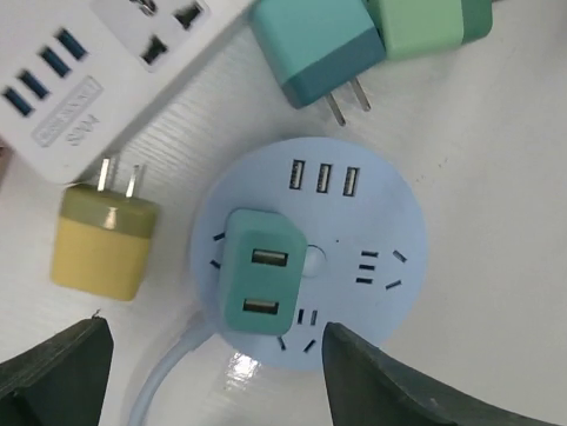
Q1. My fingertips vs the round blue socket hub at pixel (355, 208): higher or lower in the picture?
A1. Lower

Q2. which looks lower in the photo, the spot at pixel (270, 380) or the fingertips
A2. The spot at pixel (270, 380)

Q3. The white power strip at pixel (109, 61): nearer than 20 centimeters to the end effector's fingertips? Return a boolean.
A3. True

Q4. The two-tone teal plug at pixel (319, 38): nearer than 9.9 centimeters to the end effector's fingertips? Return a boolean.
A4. False

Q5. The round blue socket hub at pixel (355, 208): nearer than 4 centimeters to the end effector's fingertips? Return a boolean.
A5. False

